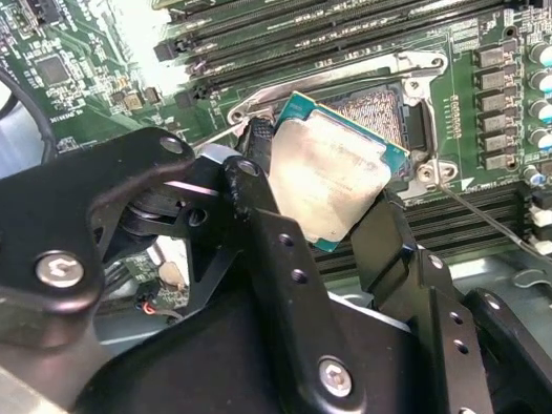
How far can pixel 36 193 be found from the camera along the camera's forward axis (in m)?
0.071

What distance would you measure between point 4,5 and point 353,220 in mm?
171

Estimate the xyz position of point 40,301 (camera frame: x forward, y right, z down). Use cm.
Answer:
(5.6, -3.1, 1.2)

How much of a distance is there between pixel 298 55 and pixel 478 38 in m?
0.078

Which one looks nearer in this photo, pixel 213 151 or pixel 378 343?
pixel 378 343

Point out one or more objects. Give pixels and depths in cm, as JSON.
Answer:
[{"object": "cpu", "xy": [332, 176], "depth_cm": 14.1}]

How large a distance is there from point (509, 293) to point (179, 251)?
18.4cm

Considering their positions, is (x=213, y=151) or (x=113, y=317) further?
(x=113, y=317)

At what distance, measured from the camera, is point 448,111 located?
7.55 inches

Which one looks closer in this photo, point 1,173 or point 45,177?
point 45,177

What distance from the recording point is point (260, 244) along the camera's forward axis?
8.2 cm

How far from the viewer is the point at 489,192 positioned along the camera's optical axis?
21.1cm

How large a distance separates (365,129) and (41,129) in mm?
150

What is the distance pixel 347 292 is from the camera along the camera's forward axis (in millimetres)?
252

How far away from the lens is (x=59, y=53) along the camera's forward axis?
18.7 centimetres

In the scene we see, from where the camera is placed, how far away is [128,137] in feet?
0.320

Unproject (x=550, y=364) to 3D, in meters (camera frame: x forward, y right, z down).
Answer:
(0.094, 0.064, 0.037)

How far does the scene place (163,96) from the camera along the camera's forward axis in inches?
7.69
